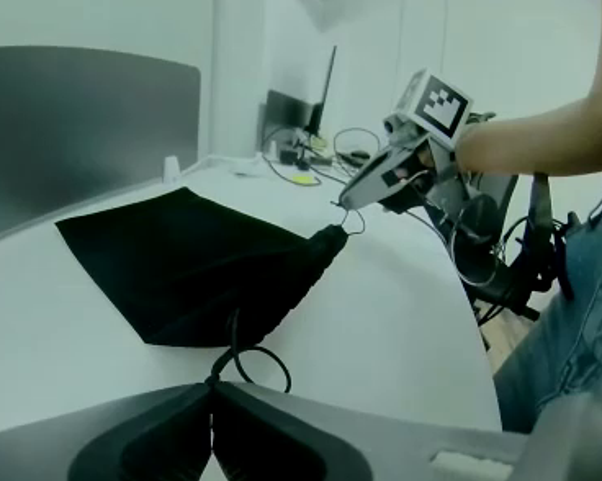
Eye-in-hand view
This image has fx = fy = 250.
Given the spot at column 269, row 213 and the spot at column 31, row 161, return the one closer to the camera. The spot at column 31, row 161
which of the spot at column 125, row 300 and the spot at column 381, row 339 does the camera see from farther away The spot at column 381, row 339
What depth would a depth sensor at the camera report for the spot at column 59, row 259? About 19.0 cm
In this picture, how far from the camera is the spot at column 218, row 71? About 88.9 cm
how about the spot at column 352, row 192, is it farther than 43 cm from the camera
Reply YES or NO. NO
How far from the spot at column 218, row 71 is the spot at column 381, row 339? About 110.5 cm
